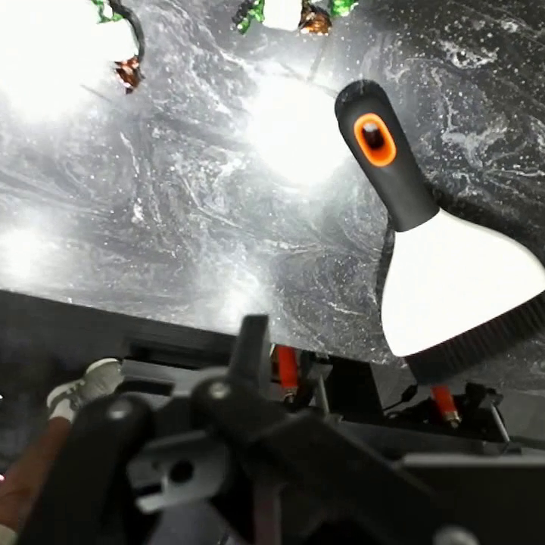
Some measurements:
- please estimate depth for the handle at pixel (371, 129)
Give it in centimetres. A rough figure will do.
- Around 37 cm.
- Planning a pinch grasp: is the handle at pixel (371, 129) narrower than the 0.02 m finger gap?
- Nope.
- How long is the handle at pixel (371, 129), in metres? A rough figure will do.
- About 0.11 m, I think.
